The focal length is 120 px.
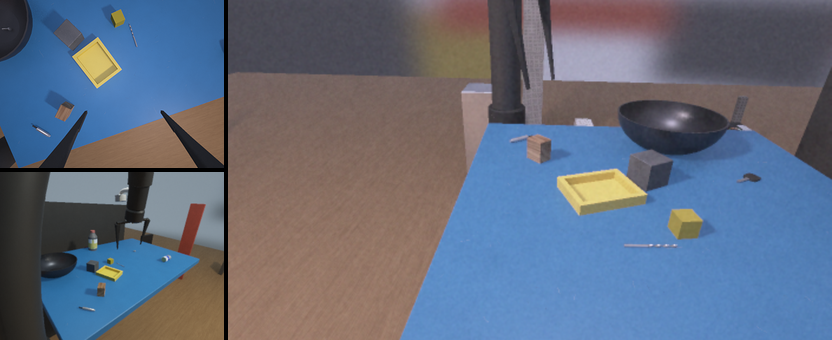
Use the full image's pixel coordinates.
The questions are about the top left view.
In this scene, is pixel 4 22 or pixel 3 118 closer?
pixel 4 22

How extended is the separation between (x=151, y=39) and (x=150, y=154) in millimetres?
1299

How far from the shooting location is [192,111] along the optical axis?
4.057ft

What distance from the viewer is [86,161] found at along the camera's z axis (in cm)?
119.7

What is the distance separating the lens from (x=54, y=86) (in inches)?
12.30

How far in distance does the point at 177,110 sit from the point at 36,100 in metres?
0.395

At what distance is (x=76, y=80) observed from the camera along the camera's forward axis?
315mm

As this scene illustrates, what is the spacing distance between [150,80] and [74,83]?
0.689ft

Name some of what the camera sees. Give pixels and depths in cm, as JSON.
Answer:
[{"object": "bolt", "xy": [8, 28], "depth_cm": 28.3}, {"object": "block", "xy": [64, 111], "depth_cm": 28.0}, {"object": "tray", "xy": [97, 62], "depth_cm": 31.3}, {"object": "plug", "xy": [42, 131], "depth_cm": 31.2}]

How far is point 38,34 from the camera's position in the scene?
300 millimetres

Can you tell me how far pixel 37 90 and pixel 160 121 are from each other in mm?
1208

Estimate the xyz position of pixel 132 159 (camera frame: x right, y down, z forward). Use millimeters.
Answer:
(210, 788, 1230)

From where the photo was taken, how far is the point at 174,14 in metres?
0.320

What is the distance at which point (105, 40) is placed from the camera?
313mm

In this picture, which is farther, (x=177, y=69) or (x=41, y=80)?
(x=177, y=69)

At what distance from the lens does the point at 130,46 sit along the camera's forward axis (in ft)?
1.045

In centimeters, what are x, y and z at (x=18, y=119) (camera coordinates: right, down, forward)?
(-24.9, 9.3, 31.2)

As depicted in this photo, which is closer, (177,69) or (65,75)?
(65,75)
